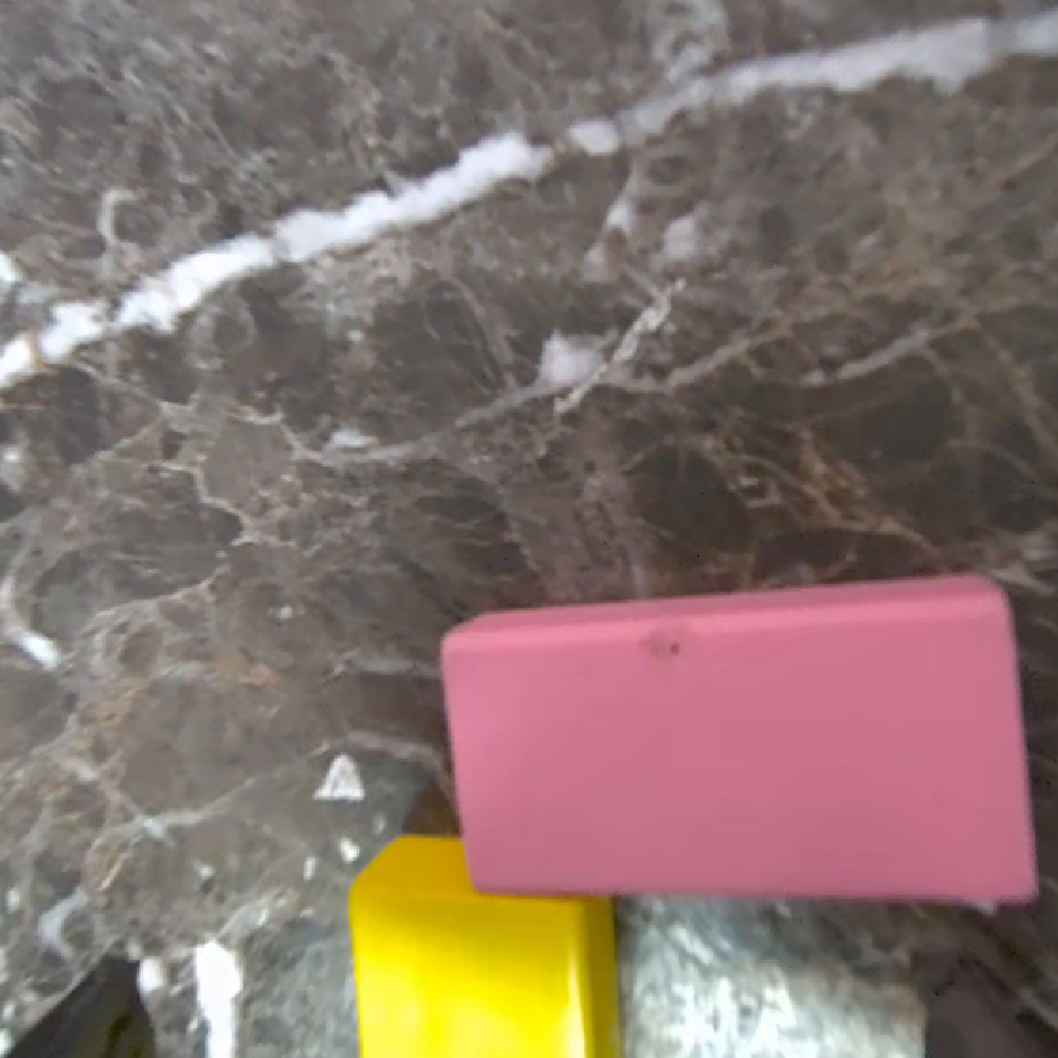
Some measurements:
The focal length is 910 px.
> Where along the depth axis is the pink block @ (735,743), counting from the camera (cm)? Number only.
9.7
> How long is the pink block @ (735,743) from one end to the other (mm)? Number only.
59
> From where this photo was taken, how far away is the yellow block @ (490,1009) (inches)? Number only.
4.2
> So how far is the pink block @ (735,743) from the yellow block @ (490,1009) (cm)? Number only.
4.3
